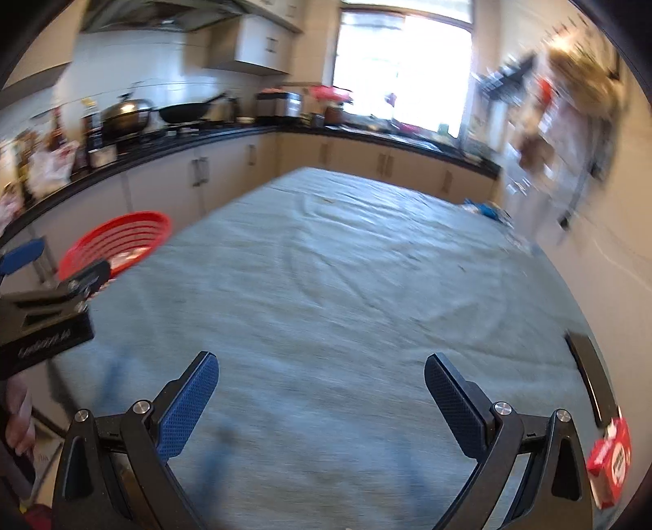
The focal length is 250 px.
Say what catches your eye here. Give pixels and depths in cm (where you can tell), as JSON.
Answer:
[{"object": "red carton", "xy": [611, 460]}, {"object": "cloth-covered desk", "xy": [326, 265], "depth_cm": 28.6}]

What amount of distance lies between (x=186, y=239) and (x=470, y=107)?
2050mm

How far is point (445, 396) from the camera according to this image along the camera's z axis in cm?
8.3

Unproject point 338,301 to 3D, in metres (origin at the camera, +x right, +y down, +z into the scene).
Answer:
(0.016, 0.019, 0.242)

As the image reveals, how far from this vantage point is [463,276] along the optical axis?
0.308 meters

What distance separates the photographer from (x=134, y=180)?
0.655 m

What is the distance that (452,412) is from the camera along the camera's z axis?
0.251 ft

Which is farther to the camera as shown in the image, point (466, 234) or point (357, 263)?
point (466, 234)

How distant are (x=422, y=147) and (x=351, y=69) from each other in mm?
1063

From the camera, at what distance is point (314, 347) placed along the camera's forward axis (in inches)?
7.69

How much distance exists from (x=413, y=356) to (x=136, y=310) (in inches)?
10.26

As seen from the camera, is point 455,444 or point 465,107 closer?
point 455,444

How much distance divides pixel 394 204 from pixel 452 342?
0.361 meters

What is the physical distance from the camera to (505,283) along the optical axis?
1.023ft

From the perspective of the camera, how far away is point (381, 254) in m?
0.322

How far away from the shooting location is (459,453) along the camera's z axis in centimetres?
12.5

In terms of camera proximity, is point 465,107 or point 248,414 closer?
point 248,414

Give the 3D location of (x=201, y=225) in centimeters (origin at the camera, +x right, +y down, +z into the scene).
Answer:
(-17.7, -8.3, 33.2)
